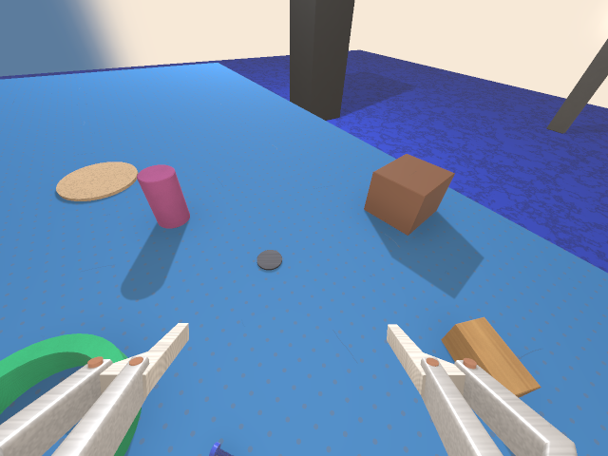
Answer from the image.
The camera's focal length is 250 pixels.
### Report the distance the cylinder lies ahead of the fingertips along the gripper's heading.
140mm

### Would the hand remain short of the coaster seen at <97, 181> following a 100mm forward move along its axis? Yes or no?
yes

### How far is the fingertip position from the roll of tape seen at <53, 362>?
167mm

